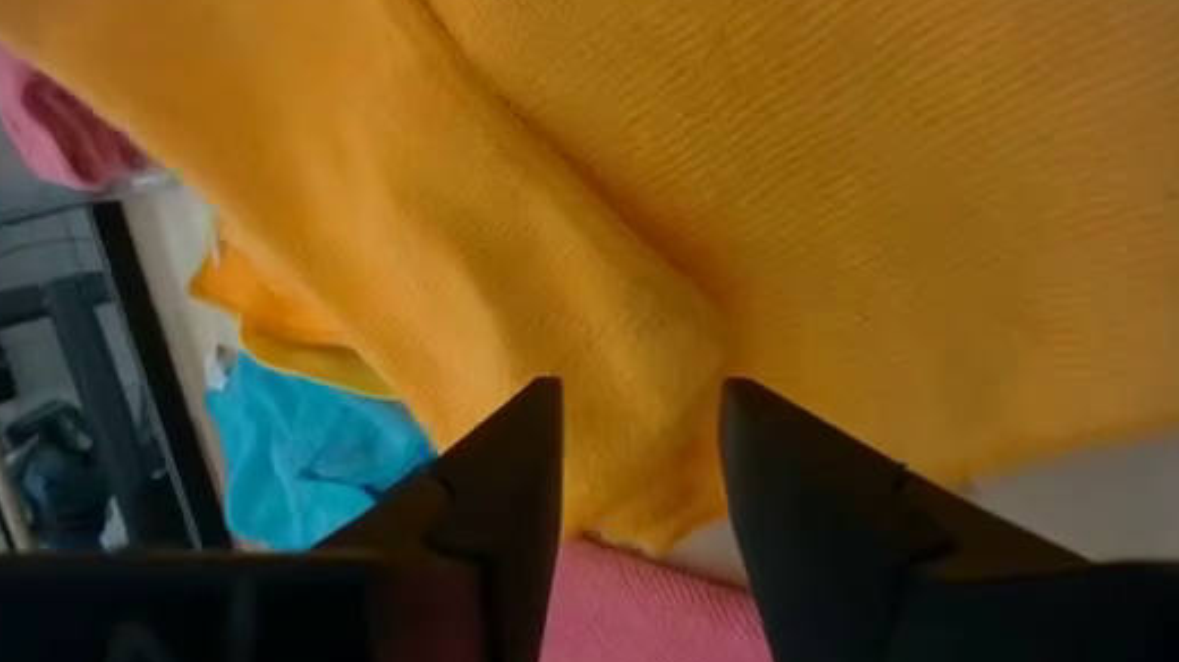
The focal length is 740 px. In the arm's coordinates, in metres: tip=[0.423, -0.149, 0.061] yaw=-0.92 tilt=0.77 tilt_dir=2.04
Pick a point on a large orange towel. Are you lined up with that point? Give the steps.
Large orange towel: at (846, 139)
Spot straight below the gripper: (785, 361)
Offset right in the image ≈ 0.014 m
Offset up in the image ≈ 0.041 m
Image right, in the arm's axes = (cos(yaw), sin(yaw)) = (cos(-0.92), sin(-0.92)) = (0.606, -0.796)
Image up, in the arm's axes = (-sin(yaw), cos(yaw)) = (0.796, 0.606)
Move = offset right * image right + offset up * image up = 0.014 * (0.606, -0.796) + 0.041 * (0.796, 0.606) = (0.041, 0.014) m
Goal = tip + move = (0.423, -0.149) + (0.041, 0.014) = (0.464, -0.135) m
Length of the move = sqrt(0.041^2 + 0.014^2) = 0.043 m
Lined up (within 0.02 m)? 0.043 >= 0.02, so no
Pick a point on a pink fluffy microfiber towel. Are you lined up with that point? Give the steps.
Pink fluffy microfiber towel: at (656, 629)
Spot straight below the gripper: (785, 361)
Offset right in the image ≈ -0.046 m
Offset up in the image ≈ -0.094 m
Image right, in the arm's axes = (cos(yaw), sin(yaw)) = (cos(-0.92), sin(-0.92)) = (0.606, -0.796)
Image up, in the arm's axes = (-sin(yaw), cos(yaw)) = (0.796, 0.606)
Move = offset right * image right + offset up * image up = -0.046 * (0.606, -0.796) + (-0.094) * (0.796, 0.606) = (-0.103, -0.020) m
Goal = tip + move = (0.423, -0.149) + (-0.103, -0.020) = (0.320, -0.169) m
Length of the move = sqrt((-0.103)^2 + (-0.020)^2) = 0.105 m
Lined up (within 0.02 m)? 0.105 >= 0.02, so no
